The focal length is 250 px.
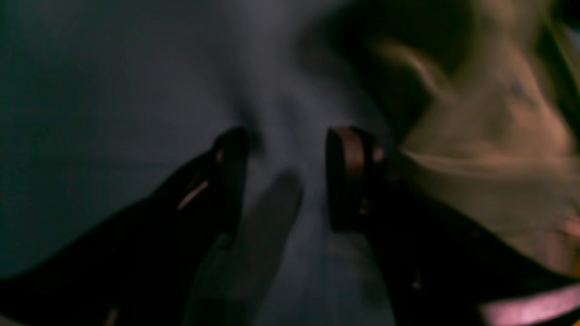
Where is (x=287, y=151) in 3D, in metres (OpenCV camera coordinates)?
(-0.004, -0.007, 0.122)

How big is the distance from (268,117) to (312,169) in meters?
0.03

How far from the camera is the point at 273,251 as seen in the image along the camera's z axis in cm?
12.4

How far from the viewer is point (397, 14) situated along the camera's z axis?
0.13 metres

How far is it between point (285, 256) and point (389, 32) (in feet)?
0.42

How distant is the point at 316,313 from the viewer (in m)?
0.14

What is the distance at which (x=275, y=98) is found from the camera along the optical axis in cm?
11.8

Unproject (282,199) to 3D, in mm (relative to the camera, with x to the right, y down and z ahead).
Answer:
(-6, 17, 123)

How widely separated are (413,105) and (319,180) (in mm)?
64

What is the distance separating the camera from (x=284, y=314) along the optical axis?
133 millimetres

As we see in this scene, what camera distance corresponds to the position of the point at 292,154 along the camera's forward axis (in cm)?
12.2

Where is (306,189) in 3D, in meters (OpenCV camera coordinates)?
(0.006, 0.012, 0.125)

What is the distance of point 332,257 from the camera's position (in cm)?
13.7

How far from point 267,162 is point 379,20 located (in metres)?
0.09

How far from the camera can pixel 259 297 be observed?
12.4 centimetres

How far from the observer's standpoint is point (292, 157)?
0.12m

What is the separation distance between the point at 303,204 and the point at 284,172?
0.02 meters
